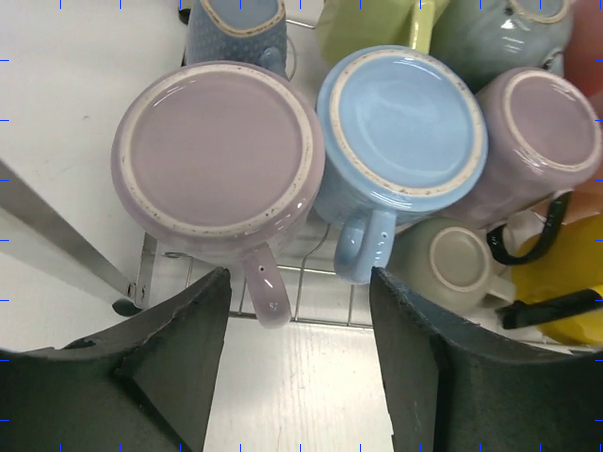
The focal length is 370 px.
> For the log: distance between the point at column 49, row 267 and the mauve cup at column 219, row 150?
About 8.2 cm.
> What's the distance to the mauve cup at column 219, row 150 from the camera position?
About 17.0 cm.
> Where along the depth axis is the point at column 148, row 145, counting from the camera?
About 16.9 cm.
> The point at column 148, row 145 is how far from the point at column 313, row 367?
About 19.3 cm.
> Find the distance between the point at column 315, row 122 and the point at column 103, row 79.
About 22.4 cm.
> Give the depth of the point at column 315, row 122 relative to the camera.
About 17.9 cm.
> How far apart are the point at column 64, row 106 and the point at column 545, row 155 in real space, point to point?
About 34.2 cm.
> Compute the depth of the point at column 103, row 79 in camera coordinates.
About 30.3 cm.
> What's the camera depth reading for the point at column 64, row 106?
About 28.9 cm.
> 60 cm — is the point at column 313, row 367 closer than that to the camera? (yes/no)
Yes.
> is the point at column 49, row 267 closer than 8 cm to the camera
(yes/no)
No.
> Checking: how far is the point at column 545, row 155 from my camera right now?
About 21.1 cm.
